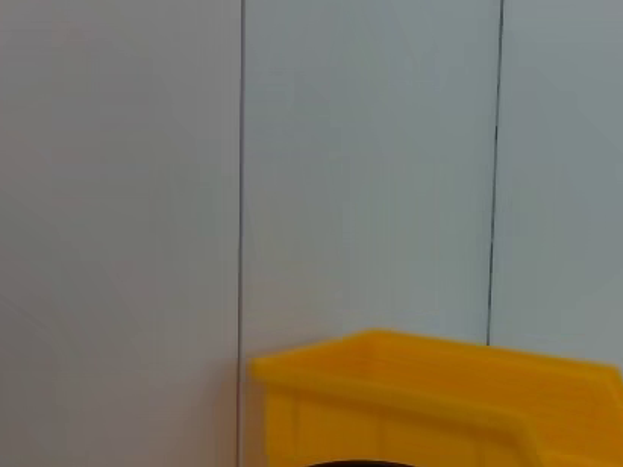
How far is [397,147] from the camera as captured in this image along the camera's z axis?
75.9cm

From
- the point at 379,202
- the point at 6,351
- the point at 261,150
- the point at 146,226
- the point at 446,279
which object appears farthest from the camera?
the point at 446,279

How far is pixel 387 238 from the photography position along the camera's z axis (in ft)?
2.474

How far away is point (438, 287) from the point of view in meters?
0.841

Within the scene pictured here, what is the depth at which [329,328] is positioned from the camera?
0.687 meters

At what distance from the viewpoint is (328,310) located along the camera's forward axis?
68.4 centimetres

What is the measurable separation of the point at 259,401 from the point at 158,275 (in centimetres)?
13.6

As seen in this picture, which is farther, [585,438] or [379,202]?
[379,202]

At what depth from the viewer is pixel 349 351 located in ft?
2.101

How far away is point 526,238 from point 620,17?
0.227m

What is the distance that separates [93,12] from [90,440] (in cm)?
22.5

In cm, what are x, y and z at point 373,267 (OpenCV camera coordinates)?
(5.0, 2.7, 73.7)

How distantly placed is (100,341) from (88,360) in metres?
0.012

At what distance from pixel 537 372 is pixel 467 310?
0.307 metres

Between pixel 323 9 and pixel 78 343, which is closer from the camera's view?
pixel 78 343

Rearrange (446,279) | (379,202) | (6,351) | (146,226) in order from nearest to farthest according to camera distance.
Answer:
(6,351)
(146,226)
(379,202)
(446,279)

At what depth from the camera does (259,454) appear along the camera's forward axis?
0.623 metres

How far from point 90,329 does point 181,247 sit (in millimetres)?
79

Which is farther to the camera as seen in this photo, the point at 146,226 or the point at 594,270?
the point at 594,270

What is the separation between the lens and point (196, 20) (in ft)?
1.775

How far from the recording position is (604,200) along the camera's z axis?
2.887 feet

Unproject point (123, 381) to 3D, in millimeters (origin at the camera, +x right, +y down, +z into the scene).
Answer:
(-104, 82, 514)

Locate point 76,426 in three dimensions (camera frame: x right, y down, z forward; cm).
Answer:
(-12.3, 10.2, 49.0)
